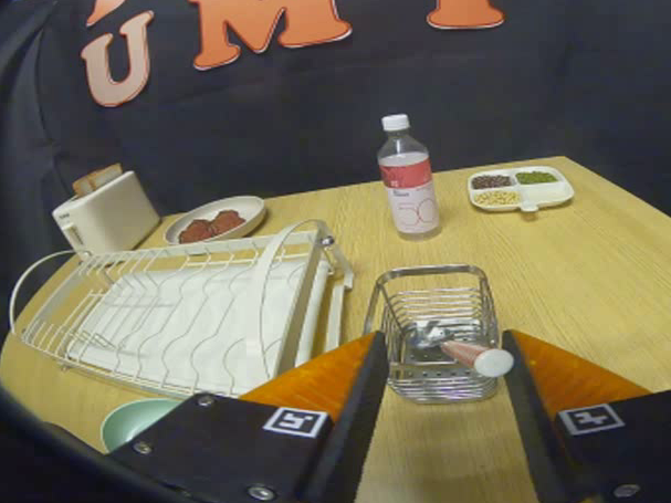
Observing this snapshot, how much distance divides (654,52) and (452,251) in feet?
2.11

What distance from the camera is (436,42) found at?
51.0 centimetres

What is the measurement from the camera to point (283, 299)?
38.5cm

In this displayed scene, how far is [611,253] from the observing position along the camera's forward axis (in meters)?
0.30

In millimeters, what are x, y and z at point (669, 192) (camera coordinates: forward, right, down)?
(542, 729, -133)

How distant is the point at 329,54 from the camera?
551 mm

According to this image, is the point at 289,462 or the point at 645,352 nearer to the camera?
the point at 289,462

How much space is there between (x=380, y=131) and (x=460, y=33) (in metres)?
0.25

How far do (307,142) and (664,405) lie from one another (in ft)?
2.19

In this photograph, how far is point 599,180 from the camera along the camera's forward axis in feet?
1.50

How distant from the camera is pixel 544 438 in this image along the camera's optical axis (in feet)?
0.21

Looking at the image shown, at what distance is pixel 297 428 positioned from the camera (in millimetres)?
79

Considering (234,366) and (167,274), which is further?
(167,274)

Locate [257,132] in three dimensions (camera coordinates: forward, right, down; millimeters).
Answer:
(649, -160, -251)

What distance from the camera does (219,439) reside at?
7.3 cm

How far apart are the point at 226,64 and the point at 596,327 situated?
2.389 feet
